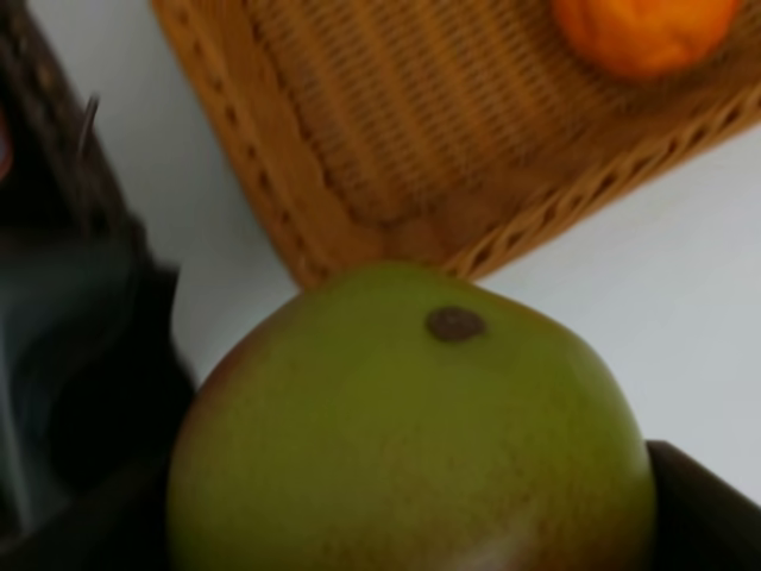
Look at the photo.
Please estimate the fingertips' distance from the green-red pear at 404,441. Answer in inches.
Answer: 1.6 in.
